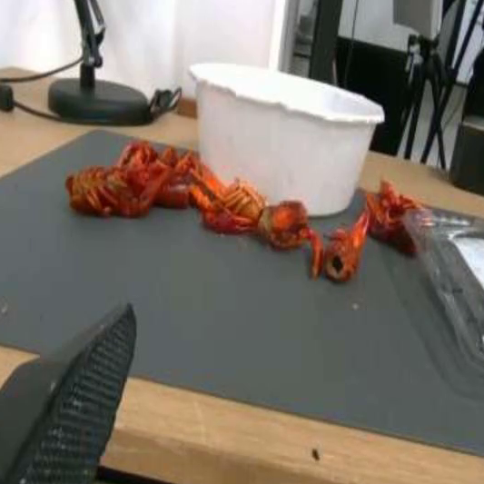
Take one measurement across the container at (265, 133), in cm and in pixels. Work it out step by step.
Physical span ≈ 18.5 cm
Edge pixels: (198, 113), (362, 162)
Apparent span = √((362 − 198)² + (162 − 113)²) = 171 px
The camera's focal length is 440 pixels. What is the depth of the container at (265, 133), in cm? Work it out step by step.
Distance = focal length × physical span ÷ apparent span = 440 × 18.5 ÷ 171 = 47.6 cm
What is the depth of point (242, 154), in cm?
45.6
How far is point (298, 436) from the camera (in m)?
0.23
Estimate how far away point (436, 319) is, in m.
0.35
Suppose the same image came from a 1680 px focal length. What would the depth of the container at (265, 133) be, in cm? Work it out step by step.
Distance = focal length × physical span ÷ apparent span = 1680 × 18.5 ÷ 171 = 181.8 cm
